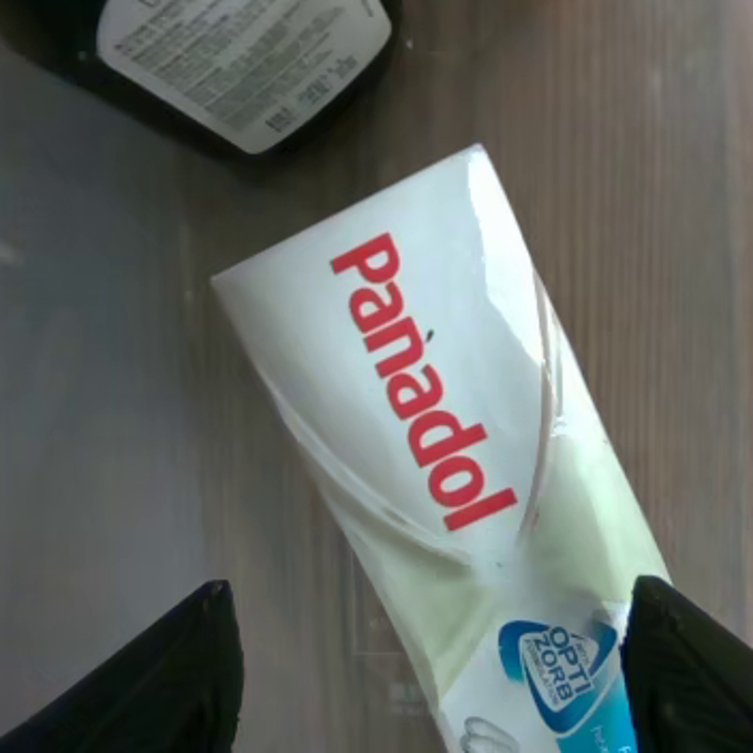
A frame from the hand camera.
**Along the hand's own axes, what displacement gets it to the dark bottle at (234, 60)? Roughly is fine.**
0.03 m to the left, 0.07 m up and 0.04 m forward

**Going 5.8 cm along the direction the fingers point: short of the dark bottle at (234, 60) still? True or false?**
False

